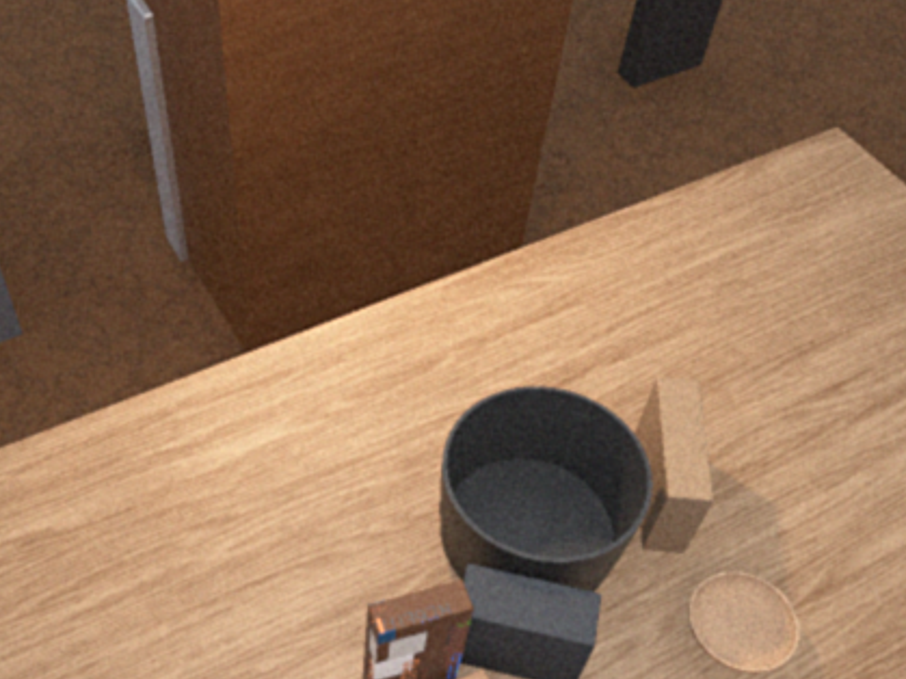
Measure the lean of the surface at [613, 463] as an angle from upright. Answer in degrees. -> 4°.
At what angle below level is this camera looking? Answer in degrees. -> 49°.
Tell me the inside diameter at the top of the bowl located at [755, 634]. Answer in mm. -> 86 mm.
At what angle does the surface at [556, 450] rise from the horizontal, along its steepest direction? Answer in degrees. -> 85°.
